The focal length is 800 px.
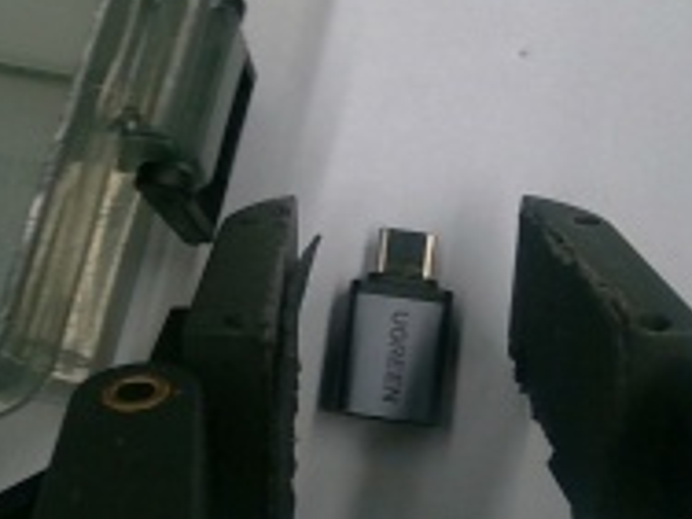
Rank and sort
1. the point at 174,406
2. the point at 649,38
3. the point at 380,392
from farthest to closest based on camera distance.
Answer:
the point at 649,38
the point at 380,392
the point at 174,406

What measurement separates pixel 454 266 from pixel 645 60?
47 millimetres

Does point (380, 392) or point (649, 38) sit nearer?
point (380, 392)

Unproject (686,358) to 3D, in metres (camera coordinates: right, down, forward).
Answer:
(0.029, 0.008, 0.068)

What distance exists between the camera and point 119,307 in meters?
0.105

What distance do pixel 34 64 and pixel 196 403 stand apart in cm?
7.6

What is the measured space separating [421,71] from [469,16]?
1.3cm

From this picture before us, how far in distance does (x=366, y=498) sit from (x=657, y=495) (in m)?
0.047

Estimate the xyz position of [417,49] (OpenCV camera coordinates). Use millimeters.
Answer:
(12, -34, 127)

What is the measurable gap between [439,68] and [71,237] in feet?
0.227

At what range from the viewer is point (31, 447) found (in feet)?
0.363

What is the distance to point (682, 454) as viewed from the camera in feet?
0.228

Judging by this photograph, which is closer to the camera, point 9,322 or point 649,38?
point 9,322

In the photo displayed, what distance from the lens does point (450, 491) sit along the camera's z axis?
0.112 meters

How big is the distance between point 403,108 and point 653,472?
70 millimetres

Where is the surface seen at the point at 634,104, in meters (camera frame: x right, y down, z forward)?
(0.046, -0.025, 0.126)

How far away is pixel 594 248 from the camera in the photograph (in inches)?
3.21

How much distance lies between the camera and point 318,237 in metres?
0.119

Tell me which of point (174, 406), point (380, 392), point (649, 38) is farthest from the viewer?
point (649, 38)

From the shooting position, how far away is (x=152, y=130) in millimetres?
85

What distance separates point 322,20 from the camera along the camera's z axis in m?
0.128

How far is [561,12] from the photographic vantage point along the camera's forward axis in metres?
0.129

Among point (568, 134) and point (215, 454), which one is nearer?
point (215, 454)
